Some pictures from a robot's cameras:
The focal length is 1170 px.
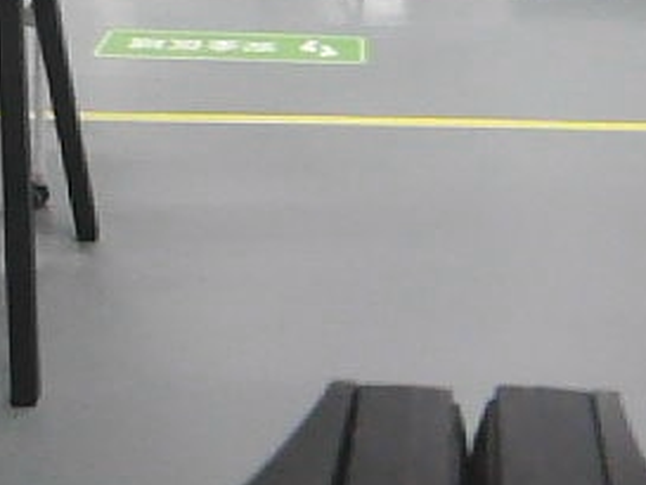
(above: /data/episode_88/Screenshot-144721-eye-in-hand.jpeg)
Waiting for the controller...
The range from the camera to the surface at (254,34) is 12.1 ft.
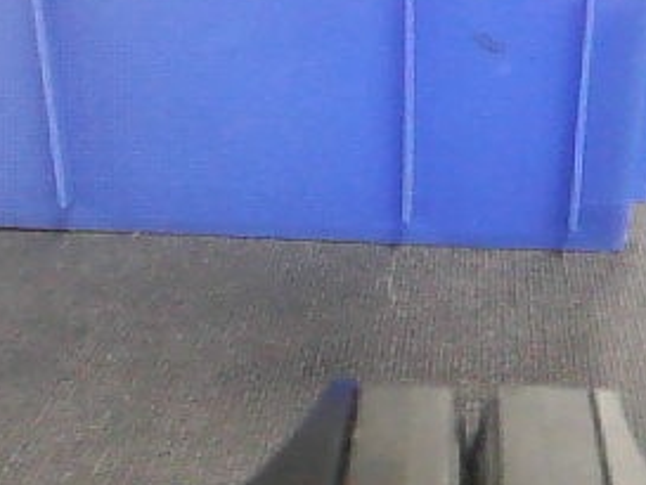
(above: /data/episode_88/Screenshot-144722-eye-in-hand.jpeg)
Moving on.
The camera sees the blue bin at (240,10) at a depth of 1.4 ft.
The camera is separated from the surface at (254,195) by 1.5 ft.
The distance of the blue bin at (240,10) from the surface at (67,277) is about 0.4 ft.
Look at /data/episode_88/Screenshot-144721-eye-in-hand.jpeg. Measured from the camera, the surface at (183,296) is 7.0 ft away.
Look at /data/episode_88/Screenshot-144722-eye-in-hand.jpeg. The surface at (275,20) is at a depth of 1.4 ft.
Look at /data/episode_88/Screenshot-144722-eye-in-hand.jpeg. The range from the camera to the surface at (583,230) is 1.5 ft.
